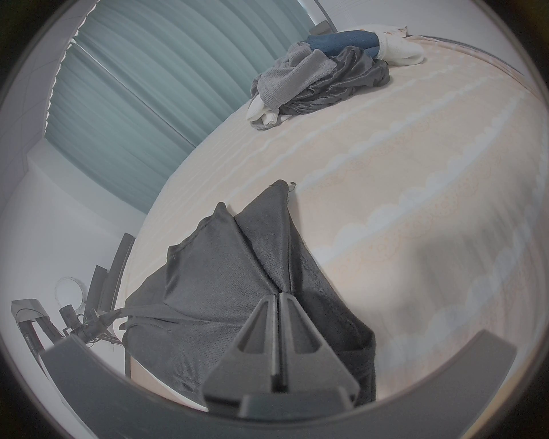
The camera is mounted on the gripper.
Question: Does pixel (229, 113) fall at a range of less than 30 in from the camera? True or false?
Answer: false

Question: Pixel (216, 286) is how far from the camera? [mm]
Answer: 135 mm

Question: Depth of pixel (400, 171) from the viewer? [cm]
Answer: 9.6 cm

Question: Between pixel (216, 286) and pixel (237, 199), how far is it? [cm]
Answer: 12.6 cm

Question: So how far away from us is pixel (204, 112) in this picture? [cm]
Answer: 118.5 cm

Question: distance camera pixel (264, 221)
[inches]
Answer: 5.5 in

